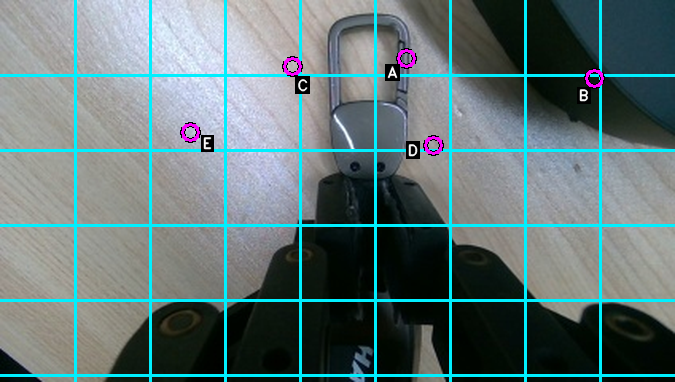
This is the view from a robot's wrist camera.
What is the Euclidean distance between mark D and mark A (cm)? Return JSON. {"estimate_cm": 2.6}
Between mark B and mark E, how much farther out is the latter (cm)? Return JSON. {"estimate_cm": 3.1}
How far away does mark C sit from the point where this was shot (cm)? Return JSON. {"estimate_cm": 9.7}
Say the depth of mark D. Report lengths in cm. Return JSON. {"estimate_cm": 10.3}
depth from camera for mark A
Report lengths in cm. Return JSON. {"estimate_cm": 9.3}
